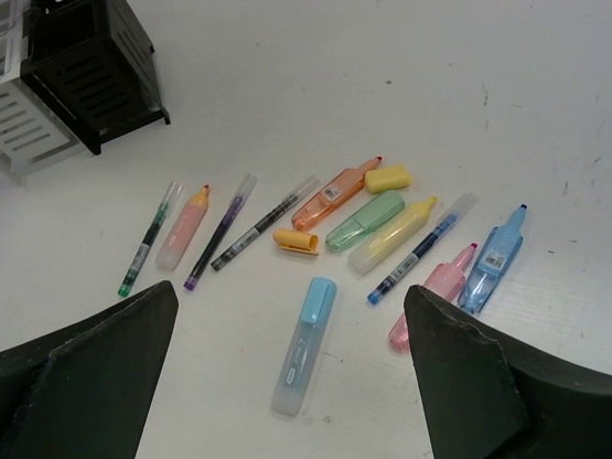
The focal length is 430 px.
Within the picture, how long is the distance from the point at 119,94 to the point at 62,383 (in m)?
0.514

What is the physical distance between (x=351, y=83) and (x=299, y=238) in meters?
0.228

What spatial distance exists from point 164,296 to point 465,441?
9.7 cm

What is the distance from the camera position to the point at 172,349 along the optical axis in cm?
40.0

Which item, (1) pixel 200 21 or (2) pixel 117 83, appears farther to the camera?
(1) pixel 200 21

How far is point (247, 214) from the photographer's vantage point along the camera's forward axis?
460 millimetres

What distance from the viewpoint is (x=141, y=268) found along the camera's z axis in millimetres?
456

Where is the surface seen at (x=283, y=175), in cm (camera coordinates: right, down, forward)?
(-2.4, -5.8, 47.5)

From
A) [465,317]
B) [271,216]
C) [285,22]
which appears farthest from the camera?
[285,22]

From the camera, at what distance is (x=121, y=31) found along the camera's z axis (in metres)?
0.513

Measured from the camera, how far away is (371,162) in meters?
0.449

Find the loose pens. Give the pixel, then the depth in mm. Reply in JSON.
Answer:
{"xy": [262, 223], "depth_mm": 442}

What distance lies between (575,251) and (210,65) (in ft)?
1.652

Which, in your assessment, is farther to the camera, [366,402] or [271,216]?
[271,216]

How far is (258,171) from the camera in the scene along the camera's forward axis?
1.601ft

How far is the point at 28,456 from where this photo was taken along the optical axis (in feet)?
0.230

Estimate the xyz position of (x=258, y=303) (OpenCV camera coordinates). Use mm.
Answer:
(-44, 70, 404)

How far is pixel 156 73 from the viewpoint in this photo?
630mm
